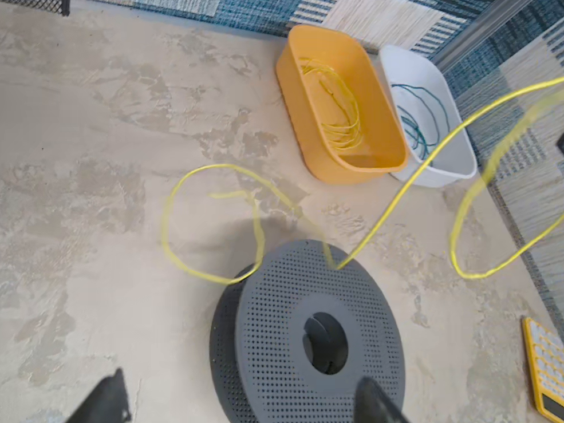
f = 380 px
(1) Sweeping the grey spool at 332,314 farther from the yellow calculator at 553,390: fingers go on which side of the grey spool at 332,314, left or right, in the camera view?
Solution: right
(2) If a tracker's offset is estimated x minus true x (rightward positive), and it put the estimate on the yellow calculator at 553,390 when the truth was the grey spool at 332,314, is the offset positive or negative?
Solution: positive
(3) For the yellow bin at 378,157 to come early in a sideways sweep across the picture, which side should the sweep start on, right or left?
Solution: right
(4) Which way should the yellow bin at 378,157 slide to get closer to the centre of the photo, right or left?
Solution: left
(5) Does dragging the white tub at 408,68 leftward take it away from the middle of the image?
Solution: no
